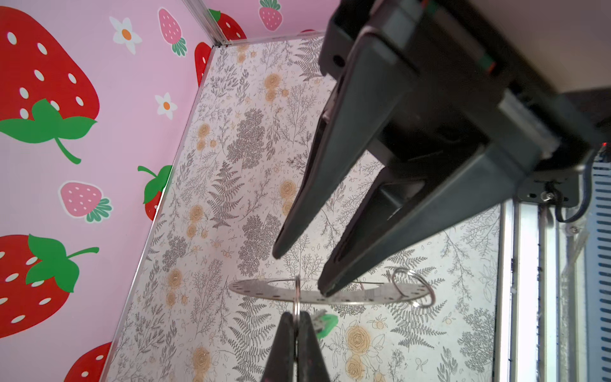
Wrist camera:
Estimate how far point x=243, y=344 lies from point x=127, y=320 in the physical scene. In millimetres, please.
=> 316 millimetres.
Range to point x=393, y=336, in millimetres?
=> 343 millimetres.
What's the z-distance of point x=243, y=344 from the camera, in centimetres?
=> 41.3 centimetres.
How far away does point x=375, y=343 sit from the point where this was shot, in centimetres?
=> 34.9 centimetres.
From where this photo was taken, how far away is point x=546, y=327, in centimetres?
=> 29.4 centimetres.
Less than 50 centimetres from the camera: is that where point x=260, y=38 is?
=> No.
